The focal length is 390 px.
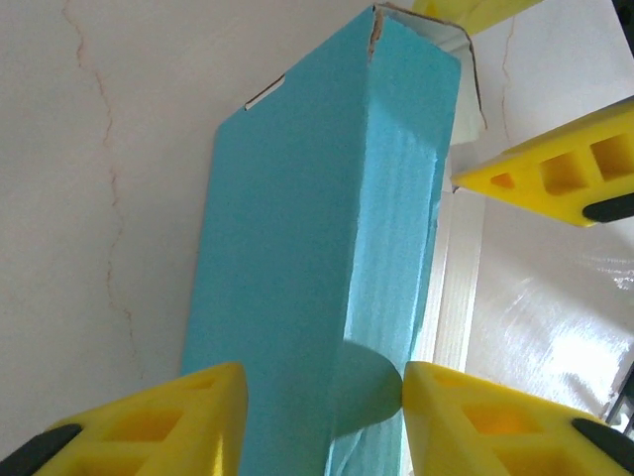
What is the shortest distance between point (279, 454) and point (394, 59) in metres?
0.095

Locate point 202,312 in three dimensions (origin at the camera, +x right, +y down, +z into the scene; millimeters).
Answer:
(-51, 33, 171)

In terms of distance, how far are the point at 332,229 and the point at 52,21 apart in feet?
0.556

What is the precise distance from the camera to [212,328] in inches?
6.15

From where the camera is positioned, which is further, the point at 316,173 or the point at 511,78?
the point at 511,78

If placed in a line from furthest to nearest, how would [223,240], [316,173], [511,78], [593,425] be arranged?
[511,78]
[223,240]
[316,173]
[593,425]

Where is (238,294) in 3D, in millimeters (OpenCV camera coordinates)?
(-27, 20, 135)

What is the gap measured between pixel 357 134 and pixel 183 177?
13.2 cm

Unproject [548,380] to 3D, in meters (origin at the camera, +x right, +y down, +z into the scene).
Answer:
(0.182, 0.113, 0.304)

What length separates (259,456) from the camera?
0.332 feet

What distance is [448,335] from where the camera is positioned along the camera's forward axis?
261 millimetres

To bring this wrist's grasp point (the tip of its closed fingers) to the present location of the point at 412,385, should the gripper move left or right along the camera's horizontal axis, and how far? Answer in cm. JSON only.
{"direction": "right", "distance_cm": 1.9}

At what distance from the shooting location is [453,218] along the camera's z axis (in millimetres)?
260

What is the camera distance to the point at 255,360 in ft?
0.371

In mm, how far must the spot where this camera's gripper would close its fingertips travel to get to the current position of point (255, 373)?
27

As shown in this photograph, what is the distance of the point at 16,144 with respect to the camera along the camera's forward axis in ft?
0.537

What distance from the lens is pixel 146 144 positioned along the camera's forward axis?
18.4 cm

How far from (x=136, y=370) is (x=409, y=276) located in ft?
0.509

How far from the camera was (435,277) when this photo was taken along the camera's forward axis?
25.3cm

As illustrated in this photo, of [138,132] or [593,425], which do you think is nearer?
[593,425]

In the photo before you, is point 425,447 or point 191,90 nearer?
point 425,447

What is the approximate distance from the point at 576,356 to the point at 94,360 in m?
0.347

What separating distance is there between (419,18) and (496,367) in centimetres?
26.4

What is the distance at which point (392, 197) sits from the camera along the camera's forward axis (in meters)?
0.086

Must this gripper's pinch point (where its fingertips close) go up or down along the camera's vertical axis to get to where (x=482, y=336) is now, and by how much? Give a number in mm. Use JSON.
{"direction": "down", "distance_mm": 35}

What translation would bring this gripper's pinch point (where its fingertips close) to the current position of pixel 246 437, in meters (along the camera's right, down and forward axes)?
(-0.022, 0.022, 0.016)

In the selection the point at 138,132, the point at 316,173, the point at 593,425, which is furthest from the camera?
the point at 138,132
